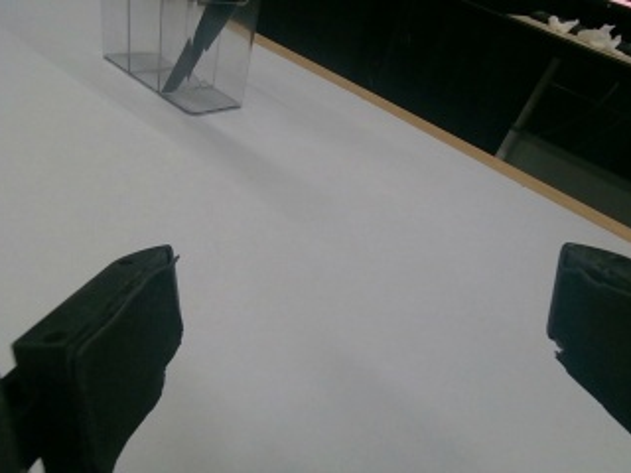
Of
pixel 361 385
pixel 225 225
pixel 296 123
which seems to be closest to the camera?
pixel 361 385

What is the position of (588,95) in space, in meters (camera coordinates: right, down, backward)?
(0.957, -0.494, -1.467)

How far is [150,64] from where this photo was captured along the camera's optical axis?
0.35 m

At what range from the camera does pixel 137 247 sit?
0.715 feet

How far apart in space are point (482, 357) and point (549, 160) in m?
1.62

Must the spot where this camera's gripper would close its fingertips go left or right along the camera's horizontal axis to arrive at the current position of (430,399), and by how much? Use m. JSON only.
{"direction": "right", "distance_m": 0.040}

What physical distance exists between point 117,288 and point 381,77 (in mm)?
1663

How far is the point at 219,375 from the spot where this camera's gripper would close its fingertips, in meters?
0.09

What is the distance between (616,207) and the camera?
60.08 inches

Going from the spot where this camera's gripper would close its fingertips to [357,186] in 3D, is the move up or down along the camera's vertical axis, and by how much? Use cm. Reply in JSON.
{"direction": "up", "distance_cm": 4.5}

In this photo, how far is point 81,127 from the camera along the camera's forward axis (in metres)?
0.29

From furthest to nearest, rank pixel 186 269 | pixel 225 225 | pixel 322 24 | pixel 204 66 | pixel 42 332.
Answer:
pixel 322 24 → pixel 204 66 → pixel 225 225 → pixel 186 269 → pixel 42 332

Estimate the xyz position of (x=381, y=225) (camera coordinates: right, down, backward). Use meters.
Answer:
(0.046, -0.007, -0.295)

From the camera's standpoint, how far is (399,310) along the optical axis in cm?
23.2

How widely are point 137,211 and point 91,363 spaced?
193 millimetres

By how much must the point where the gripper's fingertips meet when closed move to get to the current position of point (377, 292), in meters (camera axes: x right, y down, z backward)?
(0.023, 0.025, -0.127)

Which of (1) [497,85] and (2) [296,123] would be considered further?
(1) [497,85]

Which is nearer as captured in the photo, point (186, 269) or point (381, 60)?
point (186, 269)

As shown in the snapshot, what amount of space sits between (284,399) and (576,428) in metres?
0.14

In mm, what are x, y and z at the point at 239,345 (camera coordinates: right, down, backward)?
(-33, 48, -188)

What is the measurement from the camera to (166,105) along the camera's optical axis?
1.148ft

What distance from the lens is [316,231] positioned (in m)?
0.27

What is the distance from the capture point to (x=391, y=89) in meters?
1.64

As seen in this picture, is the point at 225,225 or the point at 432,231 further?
the point at 432,231

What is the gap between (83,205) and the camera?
0.759ft

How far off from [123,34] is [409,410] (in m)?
0.36

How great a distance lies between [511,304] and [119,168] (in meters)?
0.26
